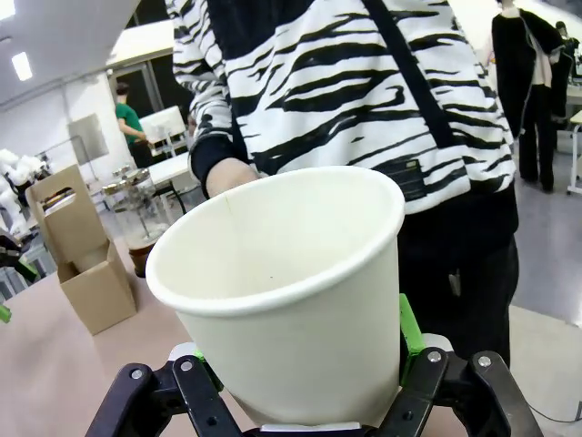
Would point (61, 26) be more than 6 metres from the camera in this shot? Answer: No.
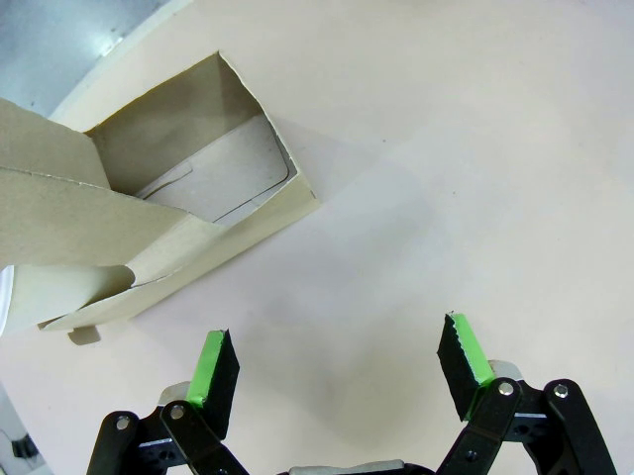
Would point (378, 218) be more than 0.1 metres from the camera in this shot? Answer: Yes.
